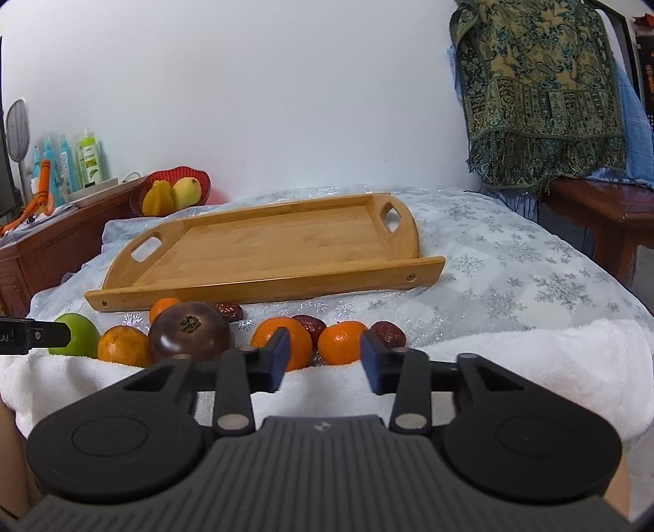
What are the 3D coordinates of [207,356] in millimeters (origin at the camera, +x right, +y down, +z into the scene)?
(-78, 63, 185)

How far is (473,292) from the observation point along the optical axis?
0.819 ft

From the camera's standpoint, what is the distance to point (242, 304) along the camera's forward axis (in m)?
0.27

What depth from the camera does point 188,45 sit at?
651mm

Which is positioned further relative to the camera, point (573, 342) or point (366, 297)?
point (366, 297)

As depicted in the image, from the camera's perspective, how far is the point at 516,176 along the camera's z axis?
61.5cm

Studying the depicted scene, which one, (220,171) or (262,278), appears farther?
(220,171)

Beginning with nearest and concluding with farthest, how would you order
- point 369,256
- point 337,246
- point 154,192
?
point 369,256 → point 337,246 → point 154,192

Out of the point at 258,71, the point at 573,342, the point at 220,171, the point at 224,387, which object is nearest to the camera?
the point at 224,387

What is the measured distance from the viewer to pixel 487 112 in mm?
594

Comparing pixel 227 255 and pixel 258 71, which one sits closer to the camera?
pixel 227 255

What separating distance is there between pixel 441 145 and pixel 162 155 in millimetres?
814

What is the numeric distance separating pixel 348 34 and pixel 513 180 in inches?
22.12

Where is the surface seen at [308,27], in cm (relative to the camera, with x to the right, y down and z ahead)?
(-4.1, -61.9, 63.4)

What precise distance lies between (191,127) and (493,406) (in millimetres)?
917

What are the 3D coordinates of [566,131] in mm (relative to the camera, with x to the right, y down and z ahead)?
(635, -337, 552)

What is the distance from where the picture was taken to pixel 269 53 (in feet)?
2.19

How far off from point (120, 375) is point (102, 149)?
0.99 m

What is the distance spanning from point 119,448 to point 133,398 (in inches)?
0.73

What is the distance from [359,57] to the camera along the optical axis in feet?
2.18

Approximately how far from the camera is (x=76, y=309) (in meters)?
0.30

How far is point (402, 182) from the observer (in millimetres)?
798

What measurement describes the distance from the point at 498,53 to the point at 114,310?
900 mm
